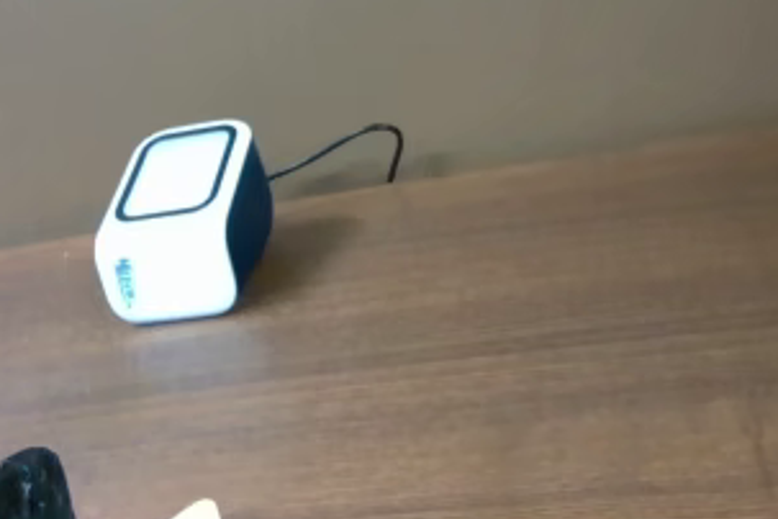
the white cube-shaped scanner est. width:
0.108 m
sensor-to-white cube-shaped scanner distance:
0.501 m
